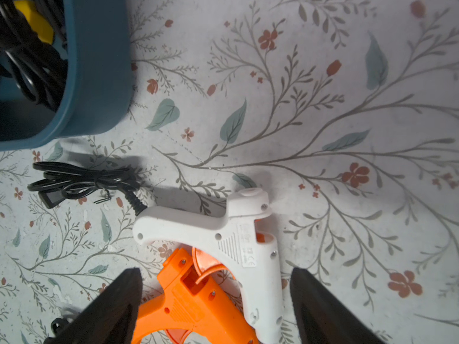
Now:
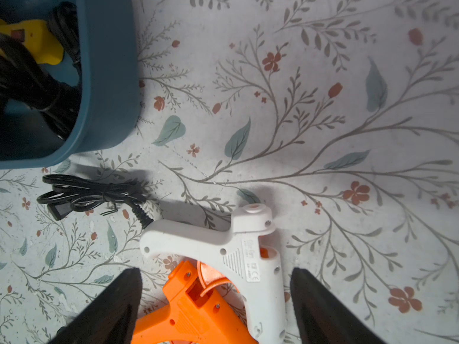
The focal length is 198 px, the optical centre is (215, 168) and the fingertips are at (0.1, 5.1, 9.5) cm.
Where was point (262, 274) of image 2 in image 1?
[258, 259]
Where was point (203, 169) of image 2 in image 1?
[198, 154]
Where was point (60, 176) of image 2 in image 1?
[52, 163]
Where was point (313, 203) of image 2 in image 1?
[311, 186]
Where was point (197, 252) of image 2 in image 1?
[192, 238]
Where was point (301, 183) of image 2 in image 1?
[298, 166]
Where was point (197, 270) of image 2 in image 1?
[192, 257]
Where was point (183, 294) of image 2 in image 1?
[178, 281]
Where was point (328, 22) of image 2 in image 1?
out of view
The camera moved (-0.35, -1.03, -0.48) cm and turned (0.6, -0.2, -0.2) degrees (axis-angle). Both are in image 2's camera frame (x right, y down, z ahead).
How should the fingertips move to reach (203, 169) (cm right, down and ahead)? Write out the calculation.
In image 1: (198, 154)
Lens distortion: small
With the camera's turn undone = (198, 154) rotated by (-0.6, 0.2, 0.2) degrees = (199, 156)
Parallax in y = 156 - 169 = -13 px
Pixels from centre = 156 - 168 = -12 px
Depth = (focal length × move down - pixels from centre × move ahead) / parallax = (198 × (-1.03) - (-12) × (-0.48)) / (-13) = (-203.94 - 5.76) / (-13) = -209.7 / (-13) = 16.1 cm
Right of the camera = (x - centre x) × depth / focal length = (203 - 215) × 16.1 / 198 = -1.0 cm
Down from the camera = (y - centre y) × depth / focal length = (169 - 168) × 16.1 / 198 = 0.1 cm
Offset = (right, down, depth) - fingertips = (-1.0, 0.1, 16.1) - (0.1, 5.1, 9.5) = (-1.1, -5.0, 6.6) cm
If I closed now, would that point be between the fingertips? no
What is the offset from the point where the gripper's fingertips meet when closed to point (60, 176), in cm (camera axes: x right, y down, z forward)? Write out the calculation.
In image 1: (52, 163)
Lens distortion: small
With the camera's turn undone = (52, 163) rotated by (-0.6, 0.2, 0.2) degrees = (53, 165)
Parallax in y = 165 - 176 = -11 px
Pixels from centre = 165 - 168 = -3 px
Depth = (focal length × move down - pixels from centre × move ahead) / parallax = (198 × (-1.03) - (-3) × (-0.48)) / (-11) = (-203.94 - 1.44) / (-11) = -205.38 / (-11) = 18.7 cm
Right of the camera = (x - centre x) × depth / focal length = (60 - 215) × 18.7 / 198 = -14.6 cm
Down from the camera = (y - centre y) × depth / focal length = (176 - 168) × 18.7 / 198 = 0.8 cm
Offset = (right, down, depth) - fingertips = (-14.6, 0.8, 18.7) - (0.1, 5.1, 9.5) = (-14.7, -4.3, 9.2) cm
If I closed now, would that point be between the fingertips? no
